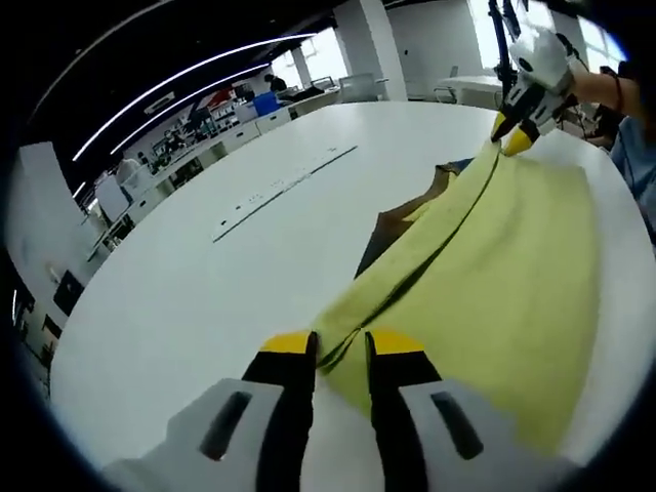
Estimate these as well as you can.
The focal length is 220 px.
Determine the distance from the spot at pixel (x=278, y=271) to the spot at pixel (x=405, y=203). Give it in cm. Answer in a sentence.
They're about 13.6cm apart.
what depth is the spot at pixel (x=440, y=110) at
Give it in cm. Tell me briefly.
Approximately 47.0cm.
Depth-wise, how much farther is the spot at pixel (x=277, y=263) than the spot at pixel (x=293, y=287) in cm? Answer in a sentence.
That's about 2.6cm.
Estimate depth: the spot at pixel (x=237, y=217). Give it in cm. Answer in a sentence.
It's roughly 28.5cm from the lens.
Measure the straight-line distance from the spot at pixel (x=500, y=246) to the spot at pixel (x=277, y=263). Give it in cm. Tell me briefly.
About 19.2cm, straight-line.
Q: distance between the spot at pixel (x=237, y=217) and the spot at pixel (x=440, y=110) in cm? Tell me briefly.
56.9cm
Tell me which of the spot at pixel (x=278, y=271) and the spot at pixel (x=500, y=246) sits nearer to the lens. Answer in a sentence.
The spot at pixel (x=500, y=246) is nearer the lens.
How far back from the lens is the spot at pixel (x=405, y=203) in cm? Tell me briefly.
Looks like 20.4cm.
